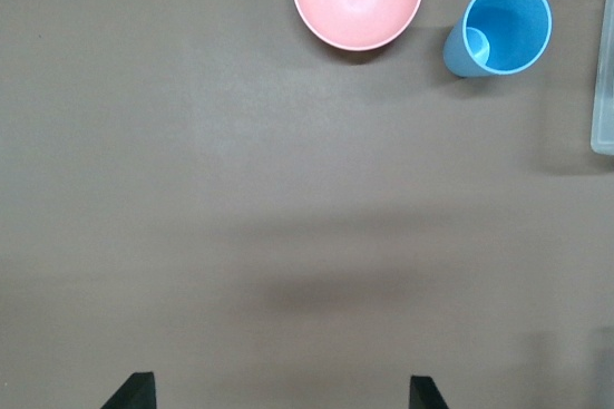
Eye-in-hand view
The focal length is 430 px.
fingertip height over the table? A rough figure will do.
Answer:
The tips are 38 cm up.
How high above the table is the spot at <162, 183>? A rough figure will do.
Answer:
Its height is 0 cm.
